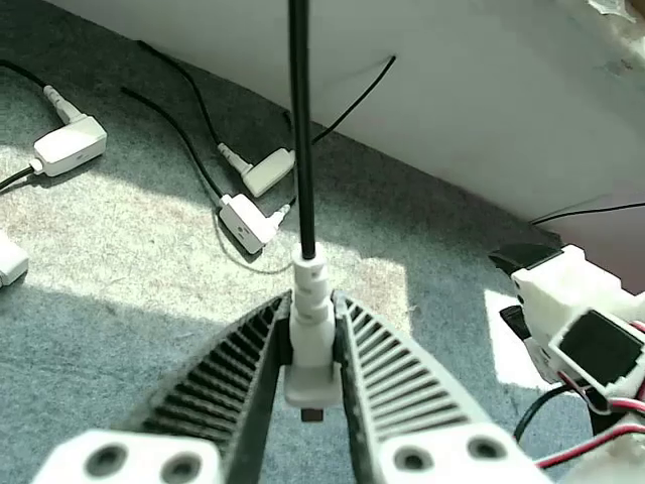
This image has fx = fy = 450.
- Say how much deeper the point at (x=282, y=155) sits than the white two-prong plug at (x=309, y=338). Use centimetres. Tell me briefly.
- Around 33.9 centimeters deeper.
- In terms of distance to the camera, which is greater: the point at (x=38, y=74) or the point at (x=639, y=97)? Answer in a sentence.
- The point at (x=639, y=97) lies farther out.
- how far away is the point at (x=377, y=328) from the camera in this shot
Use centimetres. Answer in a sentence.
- It's 11.2 centimeters away.
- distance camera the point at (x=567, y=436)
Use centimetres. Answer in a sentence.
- The camera is 61.0 centimeters from the point at (x=567, y=436).
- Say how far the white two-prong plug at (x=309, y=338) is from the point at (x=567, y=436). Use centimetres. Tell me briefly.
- Somewhere around 63.7 centimeters.
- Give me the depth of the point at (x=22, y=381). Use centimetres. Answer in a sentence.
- The depth is 30.3 centimeters.
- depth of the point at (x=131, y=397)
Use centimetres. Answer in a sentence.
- That's 33.7 centimeters.
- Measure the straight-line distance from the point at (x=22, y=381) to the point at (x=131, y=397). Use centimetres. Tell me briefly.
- approx 7.1 centimeters
